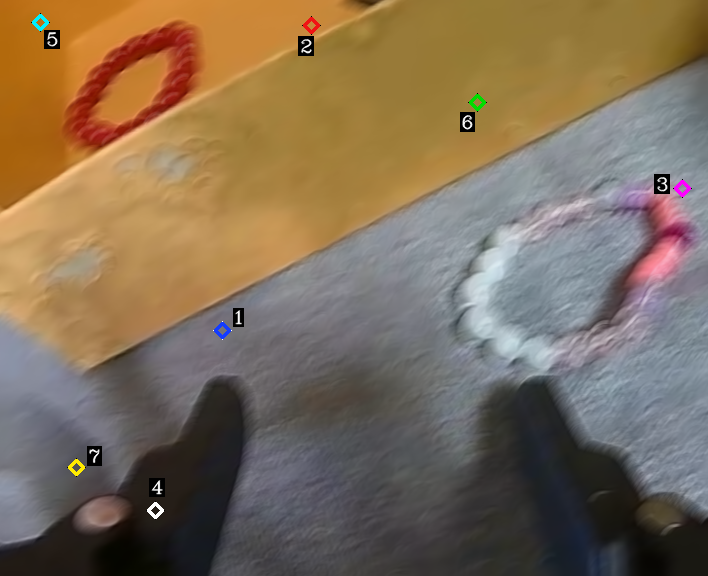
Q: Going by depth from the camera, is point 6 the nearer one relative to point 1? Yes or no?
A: yes
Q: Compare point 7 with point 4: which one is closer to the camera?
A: point 4
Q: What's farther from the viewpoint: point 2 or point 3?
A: point 2
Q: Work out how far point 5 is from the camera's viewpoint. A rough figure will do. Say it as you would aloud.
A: two hundred fifty-two millimetres
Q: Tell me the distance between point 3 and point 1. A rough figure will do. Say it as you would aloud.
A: one hundred twenty-seven millimetres
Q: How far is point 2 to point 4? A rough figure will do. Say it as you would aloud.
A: one hundred eighty-six millimetres
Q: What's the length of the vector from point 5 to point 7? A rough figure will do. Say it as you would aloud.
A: two hundred eight millimetres
